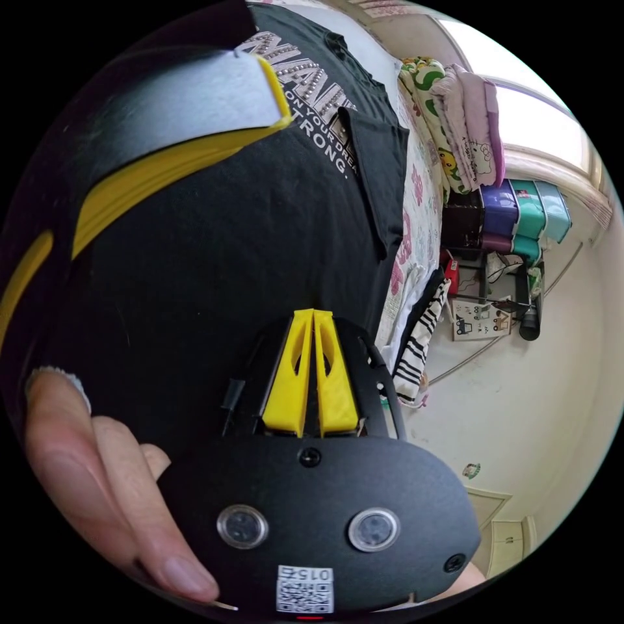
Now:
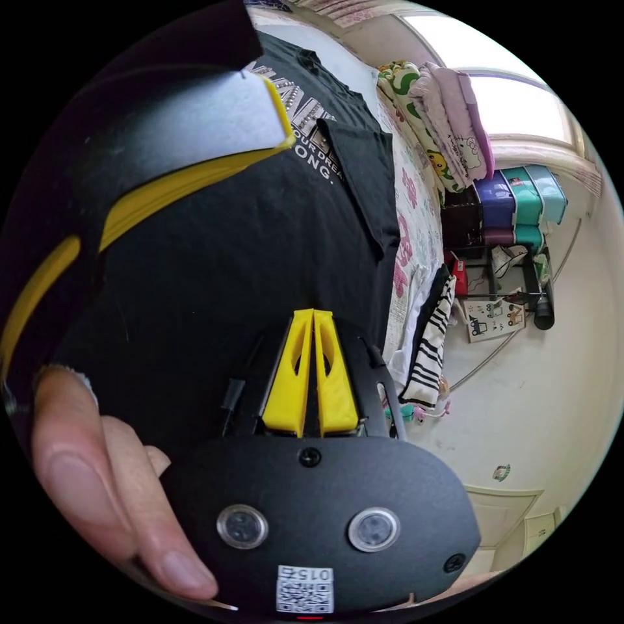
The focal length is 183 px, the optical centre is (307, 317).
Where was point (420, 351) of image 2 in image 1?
[407, 348]
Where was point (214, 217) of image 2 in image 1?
[223, 209]
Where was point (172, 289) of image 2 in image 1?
[176, 289]
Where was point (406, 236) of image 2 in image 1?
[408, 234]
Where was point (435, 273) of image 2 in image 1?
[430, 274]
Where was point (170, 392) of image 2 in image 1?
[173, 393]
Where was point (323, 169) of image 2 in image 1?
[339, 162]
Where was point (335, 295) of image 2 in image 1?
[337, 294]
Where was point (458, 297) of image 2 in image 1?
[448, 297]
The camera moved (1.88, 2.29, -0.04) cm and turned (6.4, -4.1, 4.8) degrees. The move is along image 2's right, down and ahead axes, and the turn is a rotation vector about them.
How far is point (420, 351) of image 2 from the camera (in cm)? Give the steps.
Same point in image 1: (407, 348)
Lens distortion: too large to triangulate
Estimated depth ≈ 47.1 cm
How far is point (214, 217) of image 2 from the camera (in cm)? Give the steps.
Same point in image 1: (223, 209)
Lens distortion: too large to triangulate
Estimated depth ≈ 13.6 cm
